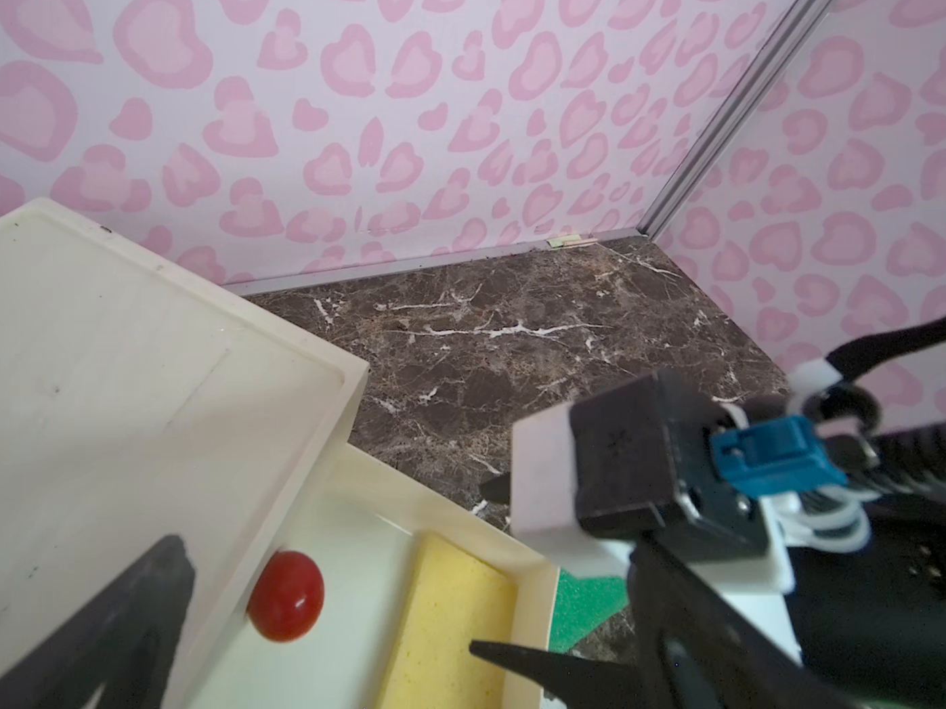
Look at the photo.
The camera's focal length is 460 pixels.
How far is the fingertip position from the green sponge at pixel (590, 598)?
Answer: The gap is 0.359 meters.
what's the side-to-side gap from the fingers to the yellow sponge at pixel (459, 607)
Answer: Something like 0.033 meters to the right.
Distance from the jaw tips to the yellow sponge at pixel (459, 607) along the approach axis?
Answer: 0.112 meters from the fingertips.
